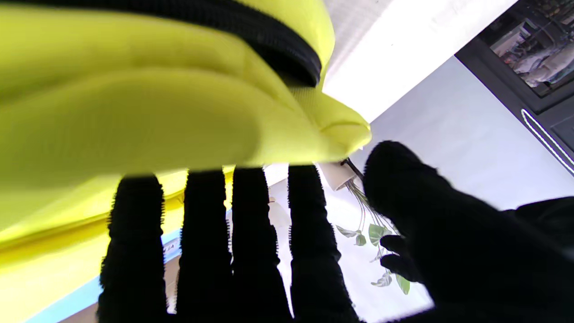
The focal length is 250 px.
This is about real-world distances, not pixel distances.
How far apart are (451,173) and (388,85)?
57.3cm

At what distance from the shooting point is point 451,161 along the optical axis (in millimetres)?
916

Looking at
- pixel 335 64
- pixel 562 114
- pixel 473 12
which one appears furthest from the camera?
pixel 562 114

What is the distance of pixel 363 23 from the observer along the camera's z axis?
0.816 feet

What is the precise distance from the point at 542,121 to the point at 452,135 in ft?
0.742

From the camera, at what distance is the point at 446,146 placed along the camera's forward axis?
0.915 m

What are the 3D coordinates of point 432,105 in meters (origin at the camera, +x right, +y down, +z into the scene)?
(0.520, -0.199, 0.907)

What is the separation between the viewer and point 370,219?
1013 mm

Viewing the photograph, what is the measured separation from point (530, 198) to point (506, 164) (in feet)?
0.402

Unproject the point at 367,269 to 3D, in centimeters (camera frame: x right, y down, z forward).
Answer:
(27.0, 36.7, 85.2)

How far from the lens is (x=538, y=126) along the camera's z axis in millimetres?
768

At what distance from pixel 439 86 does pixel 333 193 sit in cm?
53.6

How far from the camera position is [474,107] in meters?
0.843

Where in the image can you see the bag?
(132, 110)

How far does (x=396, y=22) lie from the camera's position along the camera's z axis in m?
0.294

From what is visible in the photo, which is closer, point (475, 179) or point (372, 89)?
point (372, 89)

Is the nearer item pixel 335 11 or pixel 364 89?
pixel 335 11

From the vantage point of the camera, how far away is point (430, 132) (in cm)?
93.2
